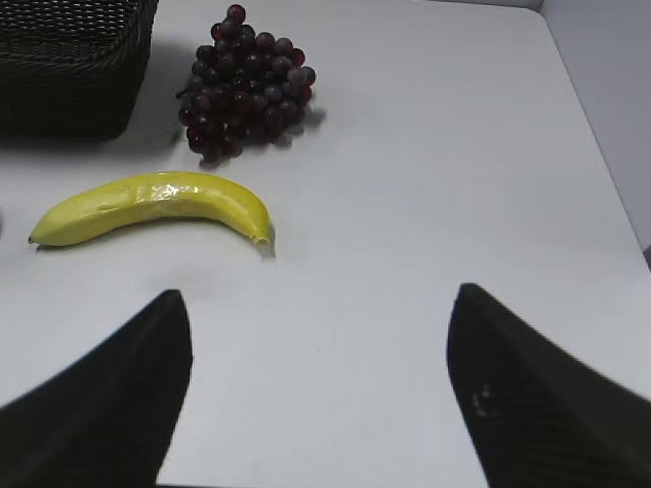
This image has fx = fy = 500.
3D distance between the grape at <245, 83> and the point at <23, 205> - 228 millimetres
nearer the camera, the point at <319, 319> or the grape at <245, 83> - the point at <319, 319>
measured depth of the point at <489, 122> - 550 millimetres
